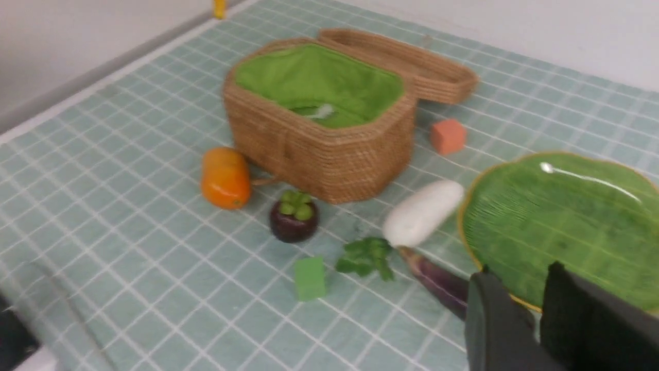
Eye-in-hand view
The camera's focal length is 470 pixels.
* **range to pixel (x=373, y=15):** 101 centimeters
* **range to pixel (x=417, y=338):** 50 centimeters
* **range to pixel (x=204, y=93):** 86 centimeters
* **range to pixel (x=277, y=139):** 61 centimeters
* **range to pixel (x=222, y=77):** 90 centimeters
